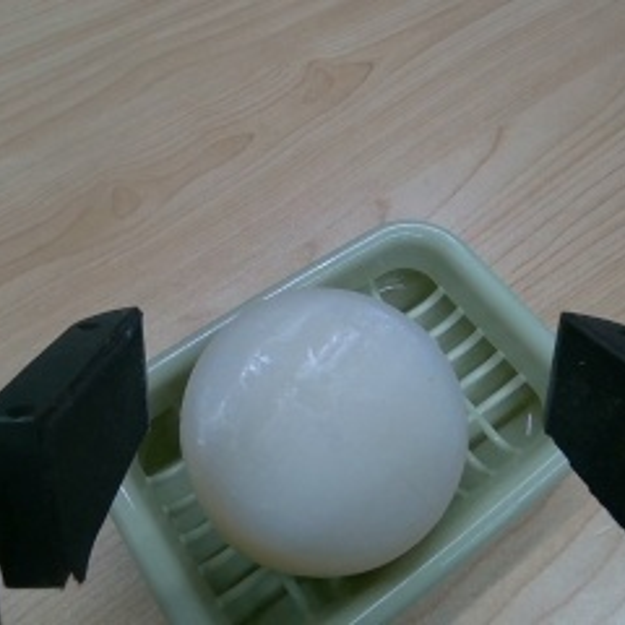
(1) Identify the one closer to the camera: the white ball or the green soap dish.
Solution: Pretty sure it's the white ball.
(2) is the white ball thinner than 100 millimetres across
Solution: Yes.
